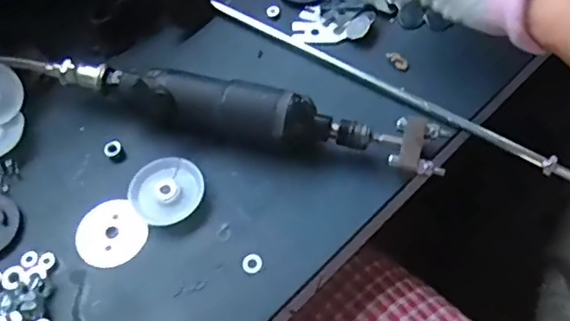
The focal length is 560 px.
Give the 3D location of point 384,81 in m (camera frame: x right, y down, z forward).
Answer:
(0.075, -0.060, 0.424)

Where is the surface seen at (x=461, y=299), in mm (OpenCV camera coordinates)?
(247, 195, 785)

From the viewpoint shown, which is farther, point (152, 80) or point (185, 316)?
point (152, 80)

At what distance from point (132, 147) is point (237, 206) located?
94 millimetres

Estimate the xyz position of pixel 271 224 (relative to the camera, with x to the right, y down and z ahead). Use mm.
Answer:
(-9, 42, 366)

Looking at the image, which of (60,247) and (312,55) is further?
(312,55)

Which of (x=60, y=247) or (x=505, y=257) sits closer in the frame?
(x=60, y=247)

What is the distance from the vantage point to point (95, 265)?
1.166 ft

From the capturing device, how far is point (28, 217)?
14.91 inches

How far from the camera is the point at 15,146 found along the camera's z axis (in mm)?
405

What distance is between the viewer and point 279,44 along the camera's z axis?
1.476 ft

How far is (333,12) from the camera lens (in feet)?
1.521

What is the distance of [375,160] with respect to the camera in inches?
14.49

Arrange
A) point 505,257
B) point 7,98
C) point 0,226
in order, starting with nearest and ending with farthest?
1. point 0,226
2. point 7,98
3. point 505,257

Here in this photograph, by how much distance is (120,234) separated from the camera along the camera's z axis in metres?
0.367

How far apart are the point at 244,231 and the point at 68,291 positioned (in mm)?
115

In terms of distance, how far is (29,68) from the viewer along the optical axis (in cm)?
42.3

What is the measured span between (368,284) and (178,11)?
0.263 m

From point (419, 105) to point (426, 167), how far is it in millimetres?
67

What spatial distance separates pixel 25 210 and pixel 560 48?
0.356m

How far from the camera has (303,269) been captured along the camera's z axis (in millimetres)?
344

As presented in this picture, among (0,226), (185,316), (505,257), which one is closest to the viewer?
(185,316)

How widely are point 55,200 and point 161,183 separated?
7.8 centimetres
